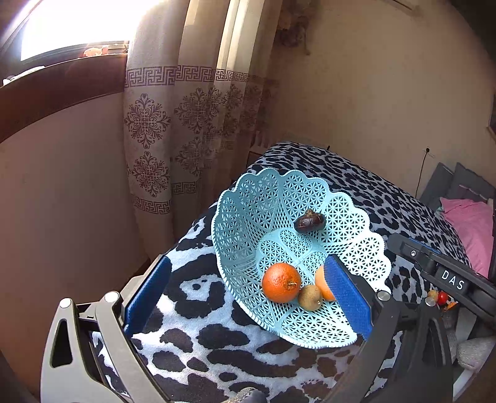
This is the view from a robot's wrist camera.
[request] how wide would u say the dark brown fruit located at x=309, y=221 is
Round it. Tell me briefly.
[reply] Looks like 4 cm.
[request] Please tell me the depth of the small brown-green fruit located at x=310, y=296 as seen from the camera. Round it. Answer in a sentence.
[reply] It's roughly 17 cm from the lens.
[request] Tell me how far into the scene the light blue lattice basket located at x=248, y=217 sits, measured from the camera. Round it. Tell me briefly.
[reply] Depth: 22 cm.
[request] Distance of the dark brown fruit located at x=309, y=221 from the lens? Round it. Tell me briefly.
[reply] 23 cm, roughly.
